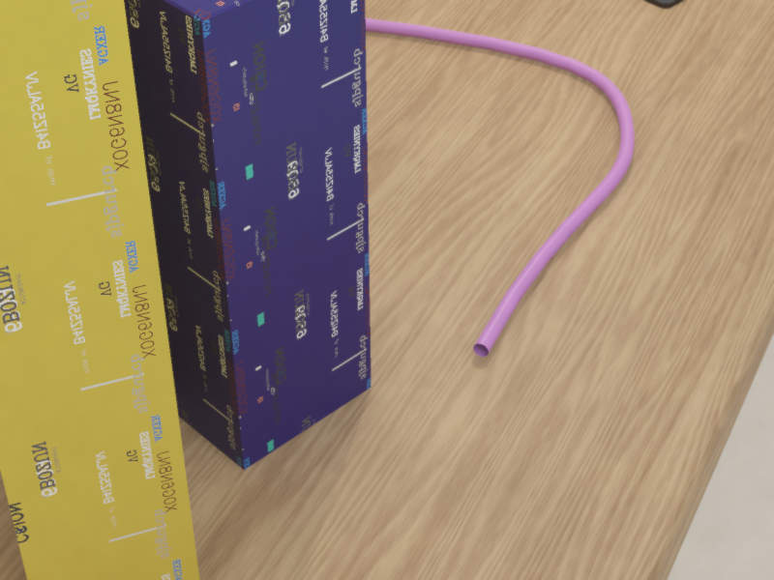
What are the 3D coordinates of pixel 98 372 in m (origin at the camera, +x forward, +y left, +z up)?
(0.431, 0.084, -0.024)

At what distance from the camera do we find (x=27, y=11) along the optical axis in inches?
13.99

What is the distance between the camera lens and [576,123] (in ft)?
2.479

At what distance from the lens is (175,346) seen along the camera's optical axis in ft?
1.845

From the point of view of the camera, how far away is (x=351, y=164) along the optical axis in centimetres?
52.7

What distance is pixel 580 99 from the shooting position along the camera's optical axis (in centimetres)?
77.3

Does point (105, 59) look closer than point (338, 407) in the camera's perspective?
Yes

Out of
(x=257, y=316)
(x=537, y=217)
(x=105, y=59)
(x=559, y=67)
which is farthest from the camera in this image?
(x=559, y=67)

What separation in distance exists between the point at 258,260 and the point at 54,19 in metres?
0.169

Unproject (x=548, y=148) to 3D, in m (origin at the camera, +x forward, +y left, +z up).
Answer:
(0.738, -0.080, 0.071)

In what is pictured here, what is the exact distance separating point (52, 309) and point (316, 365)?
0.172 metres

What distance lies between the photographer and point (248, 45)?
0.463 m

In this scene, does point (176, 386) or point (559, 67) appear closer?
point (176, 386)

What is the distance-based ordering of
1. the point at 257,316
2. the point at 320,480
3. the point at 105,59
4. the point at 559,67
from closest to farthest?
the point at 105,59, the point at 257,316, the point at 320,480, the point at 559,67

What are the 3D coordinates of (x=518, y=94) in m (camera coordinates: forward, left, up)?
(0.777, -0.069, 0.103)

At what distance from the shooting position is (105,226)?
0.401 metres

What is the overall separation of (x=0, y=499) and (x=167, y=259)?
0.114 m

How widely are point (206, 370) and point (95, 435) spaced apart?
0.359ft

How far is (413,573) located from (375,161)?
0.260m

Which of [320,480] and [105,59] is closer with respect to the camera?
[105,59]

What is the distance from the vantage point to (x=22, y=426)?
0.433 m

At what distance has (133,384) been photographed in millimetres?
438

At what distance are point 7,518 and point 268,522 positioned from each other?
9.7 centimetres
